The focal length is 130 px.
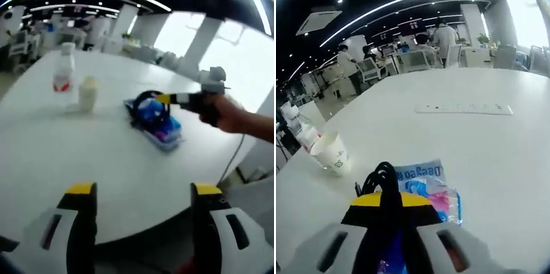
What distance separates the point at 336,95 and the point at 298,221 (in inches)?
197.51

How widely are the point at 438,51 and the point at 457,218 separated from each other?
2.47 m

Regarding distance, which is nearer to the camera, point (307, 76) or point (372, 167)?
point (372, 167)

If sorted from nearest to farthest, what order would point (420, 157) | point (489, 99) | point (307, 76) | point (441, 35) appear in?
point (420, 157), point (489, 99), point (441, 35), point (307, 76)

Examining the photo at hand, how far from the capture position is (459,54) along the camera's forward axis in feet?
5.21

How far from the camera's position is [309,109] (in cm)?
139.5

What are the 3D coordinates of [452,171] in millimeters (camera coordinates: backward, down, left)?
(-232, 63, -76)

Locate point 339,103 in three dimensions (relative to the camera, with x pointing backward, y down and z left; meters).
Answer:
(-3.590, -1.073, 2.290)

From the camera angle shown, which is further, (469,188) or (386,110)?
(386,110)

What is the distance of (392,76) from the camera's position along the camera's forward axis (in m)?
1.05

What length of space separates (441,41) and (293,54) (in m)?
4.76

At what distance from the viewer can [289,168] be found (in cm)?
34.1

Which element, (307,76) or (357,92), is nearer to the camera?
(357,92)

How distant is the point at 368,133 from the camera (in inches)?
15.68

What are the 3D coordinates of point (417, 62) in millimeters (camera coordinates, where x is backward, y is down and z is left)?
(-2068, -1307, -115)

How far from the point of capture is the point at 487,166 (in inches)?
8.58

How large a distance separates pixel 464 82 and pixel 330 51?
18.128ft

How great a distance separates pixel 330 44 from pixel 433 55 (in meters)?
4.47

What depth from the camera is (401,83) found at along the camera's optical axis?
0.78 meters

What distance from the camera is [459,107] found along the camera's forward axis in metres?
0.40

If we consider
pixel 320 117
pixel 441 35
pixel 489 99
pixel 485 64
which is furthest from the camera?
pixel 485 64

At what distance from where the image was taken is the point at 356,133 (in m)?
0.42

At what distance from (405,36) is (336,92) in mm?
3223
